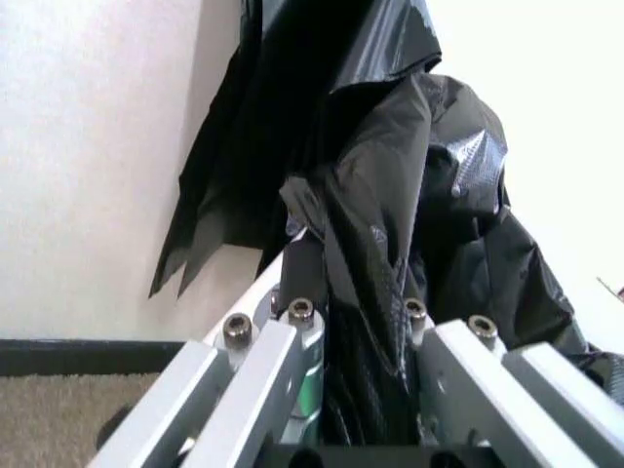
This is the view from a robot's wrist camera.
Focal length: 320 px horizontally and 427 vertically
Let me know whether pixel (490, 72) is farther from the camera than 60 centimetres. No.
